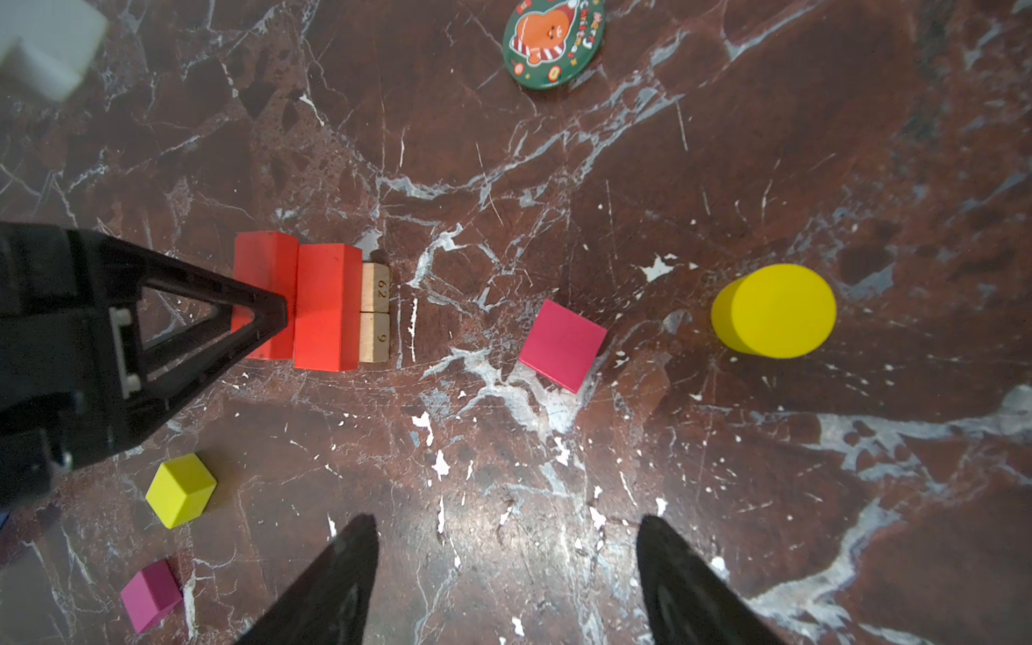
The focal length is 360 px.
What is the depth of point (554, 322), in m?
0.163
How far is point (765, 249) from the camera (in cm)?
15.1
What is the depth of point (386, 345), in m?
0.203
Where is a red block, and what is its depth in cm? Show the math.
Pixel: (328, 263)
Endpoints: (325, 370), (331, 244)
Size in the image = √((331 - 325)² + (370 - 244)²) = 126 px
Actual size ≈ 6.0 cm
Distance from the camera = focal length · actual size / size in the image = 360 · 6.0 / 126 = 17.1 cm
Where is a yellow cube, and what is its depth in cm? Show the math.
Pixel: (180, 489)
Endpoints: (162, 463), (198, 516)
Size in the image = √((198 - 162)² + (516 - 463)²) = 64 px
Actual size ≈ 4.0 cm
Distance from the camera = focal length · actual size / size in the image = 360 · 4.0 / 64 = 22.5 cm
